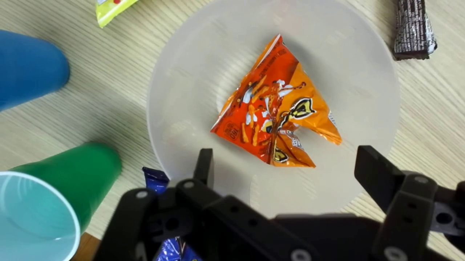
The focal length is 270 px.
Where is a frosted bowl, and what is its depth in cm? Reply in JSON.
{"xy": [182, 83], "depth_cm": 24.3}
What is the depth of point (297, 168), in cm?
29.1
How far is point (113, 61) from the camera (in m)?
0.286
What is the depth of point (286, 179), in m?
0.289
